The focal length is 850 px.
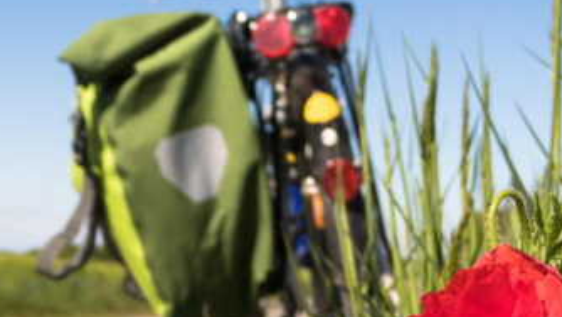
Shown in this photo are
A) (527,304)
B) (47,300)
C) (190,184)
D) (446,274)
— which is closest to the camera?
(527,304)

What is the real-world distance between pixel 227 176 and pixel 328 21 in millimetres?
573

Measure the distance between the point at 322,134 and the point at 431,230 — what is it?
133cm

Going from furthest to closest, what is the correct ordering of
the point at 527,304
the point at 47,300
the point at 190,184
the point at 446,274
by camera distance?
the point at 47,300 > the point at 190,184 > the point at 446,274 > the point at 527,304

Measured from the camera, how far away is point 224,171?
86.2 inches

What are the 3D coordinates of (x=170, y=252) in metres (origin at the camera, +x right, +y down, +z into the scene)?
(-0.28, 0.24, 2.14)

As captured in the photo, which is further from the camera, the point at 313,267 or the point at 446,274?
the point at 313,267

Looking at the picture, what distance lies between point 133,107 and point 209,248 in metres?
0.41

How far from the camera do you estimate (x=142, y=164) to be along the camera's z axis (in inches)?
83.6

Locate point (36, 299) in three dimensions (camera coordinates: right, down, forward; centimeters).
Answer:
(-307, 176, 1040)

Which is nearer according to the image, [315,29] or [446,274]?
[446,274]

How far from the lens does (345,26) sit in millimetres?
2460

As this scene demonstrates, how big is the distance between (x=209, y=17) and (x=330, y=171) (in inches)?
21.0

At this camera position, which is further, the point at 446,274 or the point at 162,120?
the point at 162,120

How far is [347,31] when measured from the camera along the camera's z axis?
2.47 metres

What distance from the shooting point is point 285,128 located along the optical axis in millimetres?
2463

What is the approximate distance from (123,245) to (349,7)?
0.95 m

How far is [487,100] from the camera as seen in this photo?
997 millimetres

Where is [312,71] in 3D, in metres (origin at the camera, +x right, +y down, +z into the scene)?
(0.09, -0.25, 2.40)

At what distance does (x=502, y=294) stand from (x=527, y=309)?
0.7 inches

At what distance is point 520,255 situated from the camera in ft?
1.70

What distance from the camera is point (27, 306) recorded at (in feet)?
33.2

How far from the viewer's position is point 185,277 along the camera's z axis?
217cm
